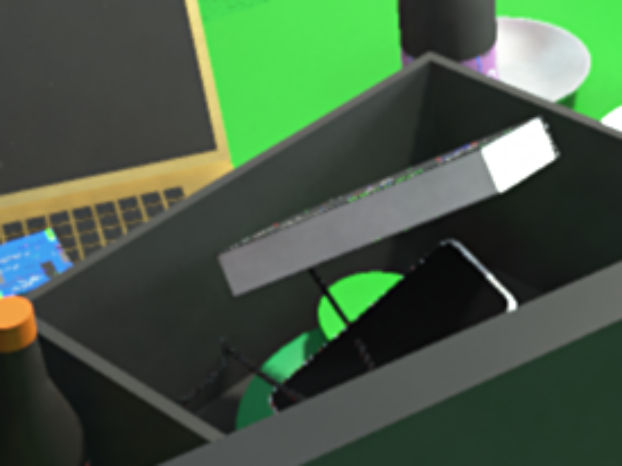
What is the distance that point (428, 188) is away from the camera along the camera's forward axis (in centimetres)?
118.2

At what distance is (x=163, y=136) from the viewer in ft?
5.397

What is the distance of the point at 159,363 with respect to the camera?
1.356 metres

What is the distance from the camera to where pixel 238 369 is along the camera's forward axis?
1420 mm

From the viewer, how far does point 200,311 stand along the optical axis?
1366 mm

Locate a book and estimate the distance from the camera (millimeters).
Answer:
(390, 206), 1193 millimeters

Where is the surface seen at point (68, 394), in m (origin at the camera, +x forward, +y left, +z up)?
(1.228, 0.150, -0.100)

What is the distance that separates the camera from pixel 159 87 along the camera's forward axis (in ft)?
5.396

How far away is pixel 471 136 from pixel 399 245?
0.353 feet

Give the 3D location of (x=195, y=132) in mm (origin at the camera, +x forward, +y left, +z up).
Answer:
(1649, 97, 85)

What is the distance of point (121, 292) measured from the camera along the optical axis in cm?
130.3

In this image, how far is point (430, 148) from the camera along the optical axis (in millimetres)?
1488
